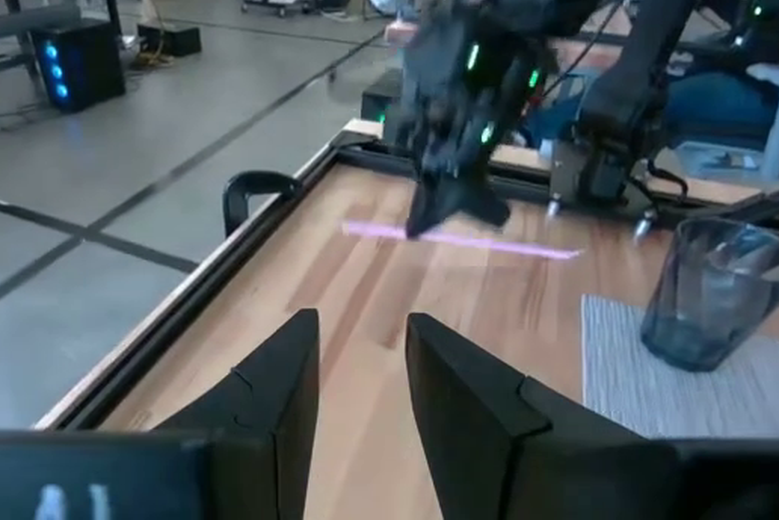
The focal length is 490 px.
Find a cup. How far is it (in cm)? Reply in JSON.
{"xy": [752, 278], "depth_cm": 35.8}
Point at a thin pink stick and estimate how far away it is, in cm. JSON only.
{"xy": [366, 230], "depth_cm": 59.9}
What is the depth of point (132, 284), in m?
1.823
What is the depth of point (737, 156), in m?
1.691
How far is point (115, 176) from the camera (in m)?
2.539
